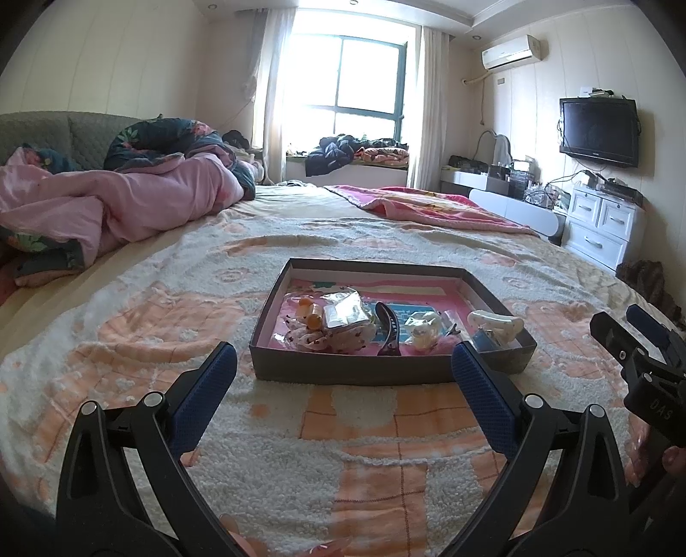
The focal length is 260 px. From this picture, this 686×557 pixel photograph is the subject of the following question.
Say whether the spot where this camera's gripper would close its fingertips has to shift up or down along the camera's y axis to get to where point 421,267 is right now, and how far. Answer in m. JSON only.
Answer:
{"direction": "up", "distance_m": 0.044}

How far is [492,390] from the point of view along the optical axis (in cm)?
7.0

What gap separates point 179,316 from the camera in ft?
1.019

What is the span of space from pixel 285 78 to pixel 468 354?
2981 millimetres

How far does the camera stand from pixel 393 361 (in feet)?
0.707

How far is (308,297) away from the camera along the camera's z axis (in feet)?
1.227

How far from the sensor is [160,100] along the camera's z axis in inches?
60.34

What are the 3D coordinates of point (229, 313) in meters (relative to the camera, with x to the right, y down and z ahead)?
(-0.151, 0.055, 0.330)

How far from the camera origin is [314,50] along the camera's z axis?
2.548 meters

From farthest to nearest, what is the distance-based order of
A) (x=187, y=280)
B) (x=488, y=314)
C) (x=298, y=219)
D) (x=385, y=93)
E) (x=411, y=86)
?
(x=385, y=93) > (x=411, y=86) > (x=298, y=219) > (x=187, y=280) > (x=488, y=314)

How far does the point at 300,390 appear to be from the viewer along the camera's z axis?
0.715 ft

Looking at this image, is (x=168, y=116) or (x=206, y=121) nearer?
(x=168, y=116)

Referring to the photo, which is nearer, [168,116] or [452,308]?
[452,308]

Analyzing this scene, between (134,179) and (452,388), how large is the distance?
0.822 m

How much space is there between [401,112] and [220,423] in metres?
3.848

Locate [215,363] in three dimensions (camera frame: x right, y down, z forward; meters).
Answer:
(-0.047, 0.034, 0.086)

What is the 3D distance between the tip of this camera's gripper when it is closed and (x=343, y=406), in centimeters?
10.6

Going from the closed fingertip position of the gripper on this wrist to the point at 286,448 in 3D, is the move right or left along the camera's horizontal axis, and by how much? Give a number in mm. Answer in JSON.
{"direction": "left", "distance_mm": 40}

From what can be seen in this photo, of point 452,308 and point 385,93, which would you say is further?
point 385,93

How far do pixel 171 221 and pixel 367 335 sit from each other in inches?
27.55

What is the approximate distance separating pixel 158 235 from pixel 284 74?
247.2cm

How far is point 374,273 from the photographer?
429 millimetres

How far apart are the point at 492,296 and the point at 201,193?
33.21 inches

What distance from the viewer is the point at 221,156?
3.323ft

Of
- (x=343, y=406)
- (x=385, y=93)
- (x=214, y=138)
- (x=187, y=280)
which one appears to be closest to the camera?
(x=343, y=406)

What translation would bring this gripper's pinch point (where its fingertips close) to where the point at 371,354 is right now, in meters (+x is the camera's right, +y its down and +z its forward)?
(0.032, 0.052, 0.141)

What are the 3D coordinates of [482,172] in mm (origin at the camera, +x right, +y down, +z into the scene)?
(1617, -1154, 2568)
